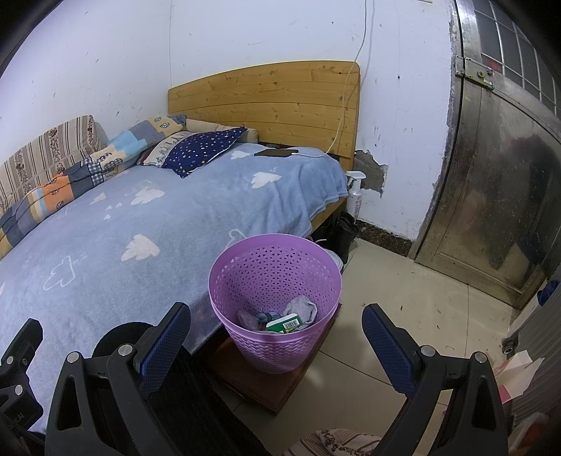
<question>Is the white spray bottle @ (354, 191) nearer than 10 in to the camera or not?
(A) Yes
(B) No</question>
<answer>B</answer>
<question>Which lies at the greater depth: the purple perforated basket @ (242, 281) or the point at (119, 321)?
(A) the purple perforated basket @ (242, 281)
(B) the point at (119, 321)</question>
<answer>A</answer>
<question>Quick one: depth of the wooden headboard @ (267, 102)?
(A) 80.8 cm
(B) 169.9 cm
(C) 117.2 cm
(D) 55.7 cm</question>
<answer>A</answer>
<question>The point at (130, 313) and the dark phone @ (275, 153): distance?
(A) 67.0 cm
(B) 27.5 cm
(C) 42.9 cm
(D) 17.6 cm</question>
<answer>A</answer>
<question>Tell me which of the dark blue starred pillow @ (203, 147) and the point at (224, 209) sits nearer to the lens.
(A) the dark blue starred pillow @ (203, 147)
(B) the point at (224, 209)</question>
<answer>B</answer>
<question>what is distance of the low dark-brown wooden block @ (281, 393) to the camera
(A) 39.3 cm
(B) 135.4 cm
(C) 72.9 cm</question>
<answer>A</answer>
